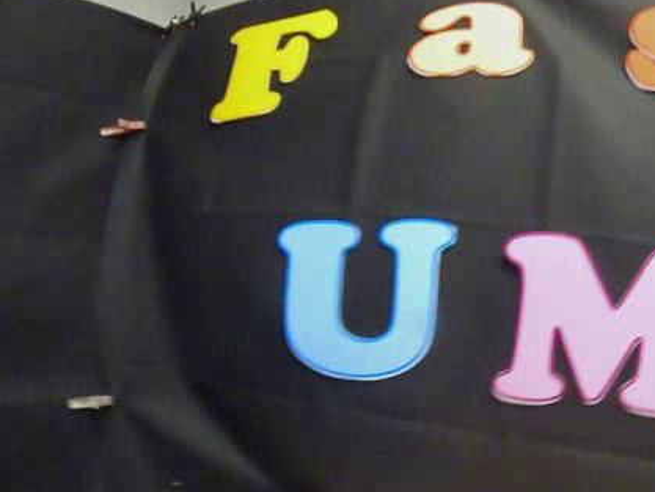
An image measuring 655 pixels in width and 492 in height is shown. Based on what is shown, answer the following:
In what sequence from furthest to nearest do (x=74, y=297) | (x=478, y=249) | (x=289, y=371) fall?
(x=74, y=297)
(x=289, y=371)
(x=478, y=249)

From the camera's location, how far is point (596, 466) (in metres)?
0.679

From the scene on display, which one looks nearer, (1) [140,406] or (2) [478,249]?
(2) [478,249]

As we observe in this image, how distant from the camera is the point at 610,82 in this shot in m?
0.820

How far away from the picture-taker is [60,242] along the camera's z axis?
1155mm

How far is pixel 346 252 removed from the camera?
985 mm

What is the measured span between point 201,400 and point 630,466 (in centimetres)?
93.7

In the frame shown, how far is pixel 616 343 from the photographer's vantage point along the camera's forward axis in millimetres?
712

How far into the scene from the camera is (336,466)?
2.997 ft

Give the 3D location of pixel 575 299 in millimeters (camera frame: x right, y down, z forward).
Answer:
(396, 86, 761)

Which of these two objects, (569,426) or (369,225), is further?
(369,225)

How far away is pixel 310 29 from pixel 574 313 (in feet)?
3.219

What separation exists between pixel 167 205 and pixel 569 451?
43.34 inches

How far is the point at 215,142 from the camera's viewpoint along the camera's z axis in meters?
1.231

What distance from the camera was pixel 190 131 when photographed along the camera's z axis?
1287 millimetres

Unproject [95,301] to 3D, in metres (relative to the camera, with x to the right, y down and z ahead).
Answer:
(-0.594, 0.113, 1.220)

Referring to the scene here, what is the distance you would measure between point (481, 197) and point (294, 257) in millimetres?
384

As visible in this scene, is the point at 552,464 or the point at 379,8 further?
the point at 379,8

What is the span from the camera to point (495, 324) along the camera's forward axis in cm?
81.8

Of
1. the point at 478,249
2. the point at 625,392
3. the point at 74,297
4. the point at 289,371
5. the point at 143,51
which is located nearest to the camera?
the point at 625,392

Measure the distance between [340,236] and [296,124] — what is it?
33.1 centimetres

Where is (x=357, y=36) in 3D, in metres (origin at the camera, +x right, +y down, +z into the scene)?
(0.031, -0.562, 1.111)

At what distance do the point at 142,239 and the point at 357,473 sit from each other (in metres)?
0.843
